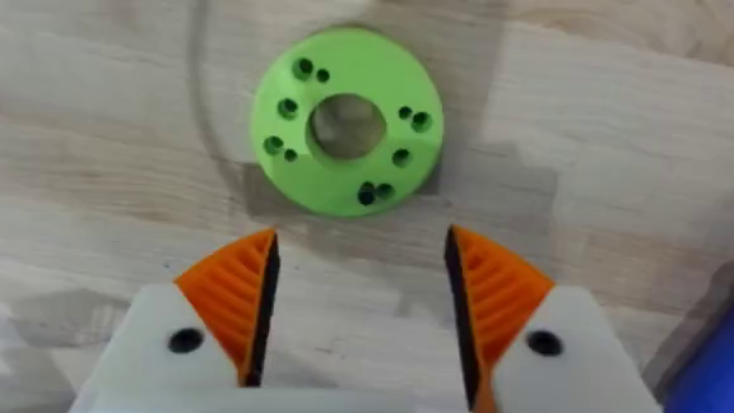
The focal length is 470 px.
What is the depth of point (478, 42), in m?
0.213
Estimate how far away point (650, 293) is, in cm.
27.2
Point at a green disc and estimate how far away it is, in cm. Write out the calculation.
Pixel: (347, 61)
Opposite edges: (280, 57), (414, 190)
Apparent size = √((414 − 280)² + (190 − 57)²) = 189 px
True size ≈ 8.6 cm
Depth = focal length × true size / apparent size = 470 × 8.6 / 189 = 21.4 cm
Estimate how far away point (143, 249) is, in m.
0.270
